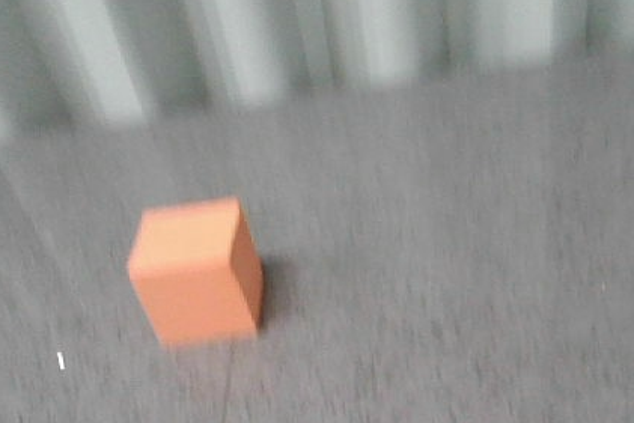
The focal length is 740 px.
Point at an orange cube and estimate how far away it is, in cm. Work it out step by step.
Position in the image: (195, 270)
Opposite edges: (184, 205), (205, 339)
Size in the image = sqrt((205 - 184)^2 + (339 - 205)^2) = 136 px
True size ≈ 8.4 cm
Distance = focal length * true size / size in the image = 740 * 8.4 / 136 = 45.7 cm
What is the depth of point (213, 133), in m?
0.663
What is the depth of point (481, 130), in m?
0.598
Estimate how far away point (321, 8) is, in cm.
67.0
